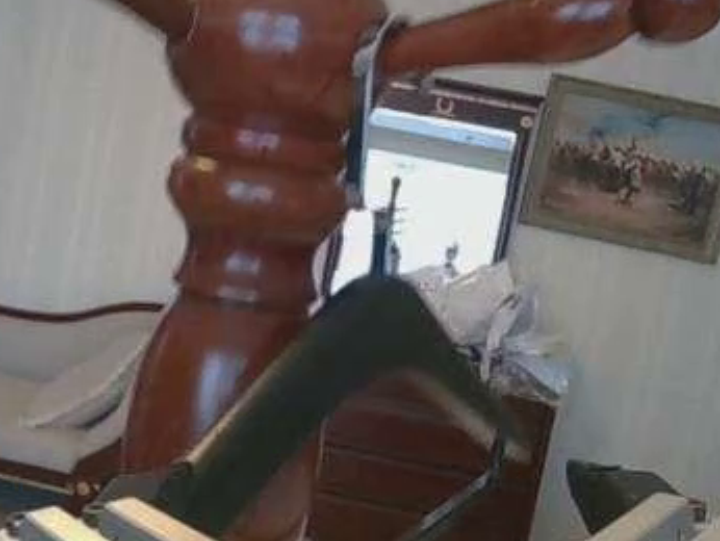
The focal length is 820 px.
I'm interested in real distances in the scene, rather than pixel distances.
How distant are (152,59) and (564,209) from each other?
1756mm

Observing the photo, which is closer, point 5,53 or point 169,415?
point 169,415

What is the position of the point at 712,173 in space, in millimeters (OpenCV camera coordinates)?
(1393, -382, 3279)

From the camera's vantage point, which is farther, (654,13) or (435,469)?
(435,469)

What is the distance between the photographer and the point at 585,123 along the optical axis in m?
3.283

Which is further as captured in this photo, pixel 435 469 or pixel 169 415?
pixel 435 469

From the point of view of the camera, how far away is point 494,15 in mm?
304

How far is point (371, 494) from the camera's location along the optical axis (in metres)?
2.898

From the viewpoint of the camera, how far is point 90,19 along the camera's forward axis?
10.895 ft

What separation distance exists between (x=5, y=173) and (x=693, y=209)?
2.801 meters

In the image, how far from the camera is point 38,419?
270.2cm

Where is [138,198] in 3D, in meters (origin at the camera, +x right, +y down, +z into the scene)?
(-0.910, -0.294, 3.356)

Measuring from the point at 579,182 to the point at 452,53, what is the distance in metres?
3.111

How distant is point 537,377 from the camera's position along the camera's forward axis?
2.839m

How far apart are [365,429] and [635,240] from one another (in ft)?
4.406

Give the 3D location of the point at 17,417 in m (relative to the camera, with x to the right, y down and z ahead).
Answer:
(-1.178, 0.506, 2.776)

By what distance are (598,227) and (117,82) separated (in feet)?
6.656

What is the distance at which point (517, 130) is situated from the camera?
10.675 feet

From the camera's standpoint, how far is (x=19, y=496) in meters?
3.040

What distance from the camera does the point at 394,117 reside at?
10.666ft

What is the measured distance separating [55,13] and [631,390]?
9.186ft
